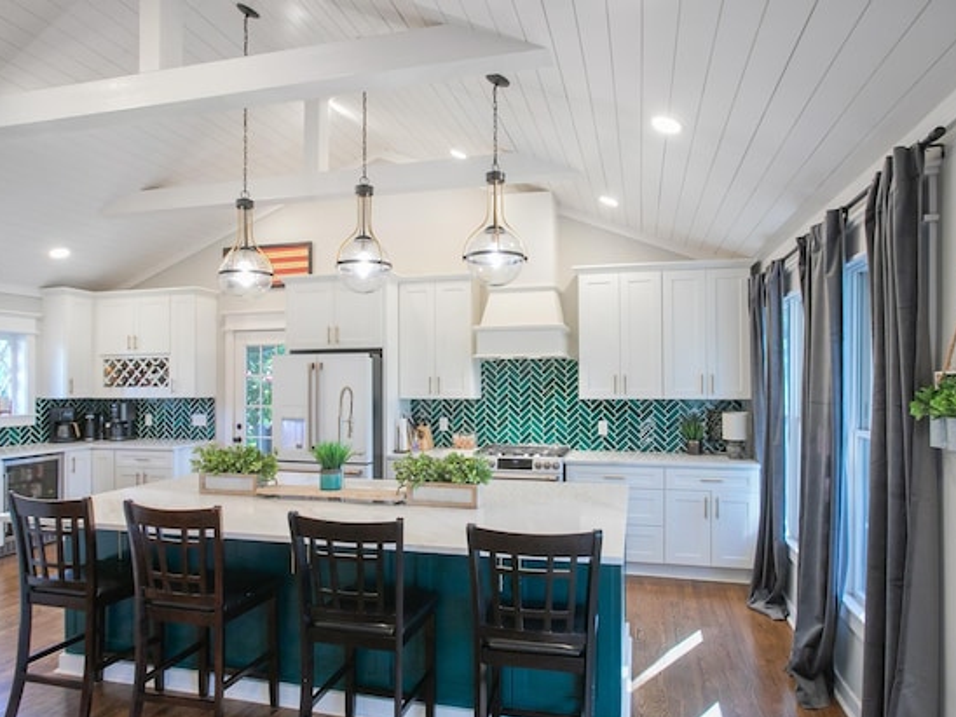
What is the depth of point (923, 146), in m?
1.989
